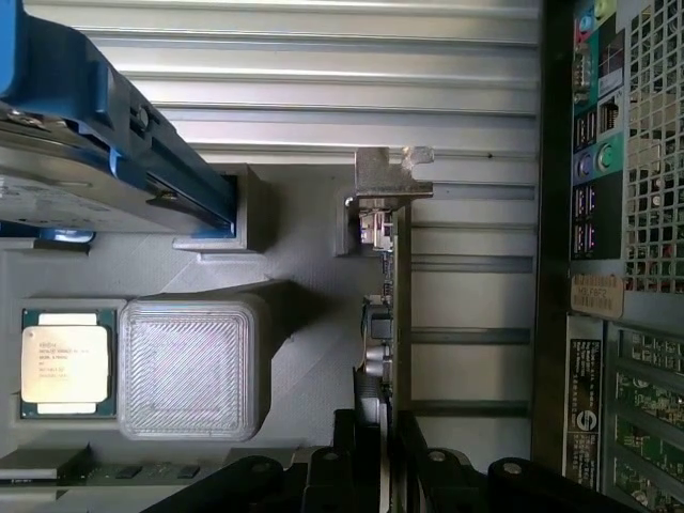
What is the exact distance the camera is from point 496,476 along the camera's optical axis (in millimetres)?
90

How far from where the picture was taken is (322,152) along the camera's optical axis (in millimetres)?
231

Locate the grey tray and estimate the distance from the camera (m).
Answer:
[305, 258], 0.225 m

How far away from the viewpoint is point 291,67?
0.233 metres

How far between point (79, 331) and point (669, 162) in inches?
10.37

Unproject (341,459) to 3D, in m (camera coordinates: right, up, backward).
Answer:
(0.000, -0.045, -0.096)

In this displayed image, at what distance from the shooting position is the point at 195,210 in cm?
15.6

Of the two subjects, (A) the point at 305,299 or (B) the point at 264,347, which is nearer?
(B) the point at 264,347

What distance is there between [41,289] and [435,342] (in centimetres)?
21.3

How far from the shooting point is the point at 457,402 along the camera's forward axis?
229 mm

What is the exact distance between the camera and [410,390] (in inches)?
8.96

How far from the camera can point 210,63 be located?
232 millimetres

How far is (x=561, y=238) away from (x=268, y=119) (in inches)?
6.57

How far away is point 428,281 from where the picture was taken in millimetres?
231

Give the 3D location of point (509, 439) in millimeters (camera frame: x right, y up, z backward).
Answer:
(92, -98, -228)

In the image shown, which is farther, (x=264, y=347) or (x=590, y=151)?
(x=590, y=151)

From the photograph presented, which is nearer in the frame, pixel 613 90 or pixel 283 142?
pixel 613 90

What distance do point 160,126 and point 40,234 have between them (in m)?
0.138

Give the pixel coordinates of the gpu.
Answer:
(392,322)
